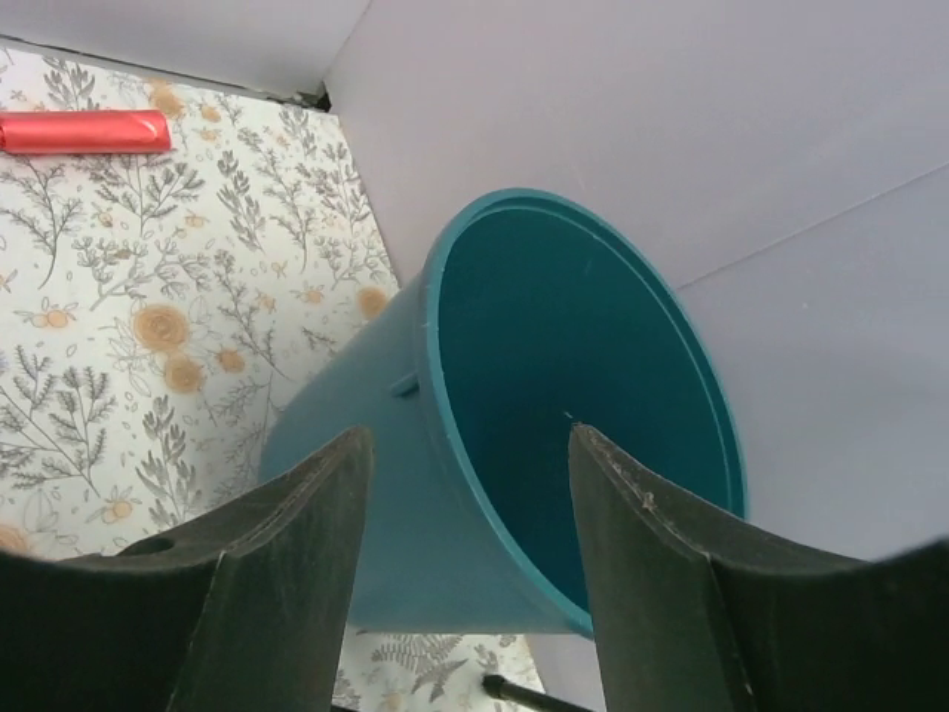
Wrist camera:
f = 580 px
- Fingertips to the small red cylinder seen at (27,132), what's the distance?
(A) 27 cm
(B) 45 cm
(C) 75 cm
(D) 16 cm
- (B) 45 cm
